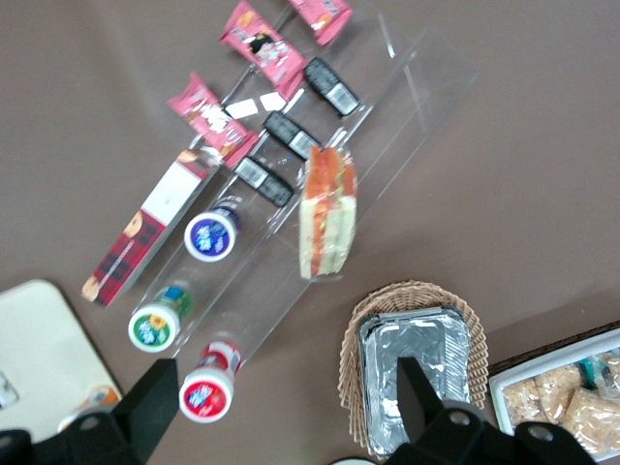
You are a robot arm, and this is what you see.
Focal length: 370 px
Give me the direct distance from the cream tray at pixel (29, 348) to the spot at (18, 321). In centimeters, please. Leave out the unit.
4.9
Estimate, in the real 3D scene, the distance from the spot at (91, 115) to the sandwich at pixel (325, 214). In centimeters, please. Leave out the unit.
43.4
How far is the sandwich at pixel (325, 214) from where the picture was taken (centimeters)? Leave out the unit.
33.9
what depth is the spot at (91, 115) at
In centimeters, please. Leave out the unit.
55.2
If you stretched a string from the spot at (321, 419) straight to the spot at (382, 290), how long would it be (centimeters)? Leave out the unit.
27.0
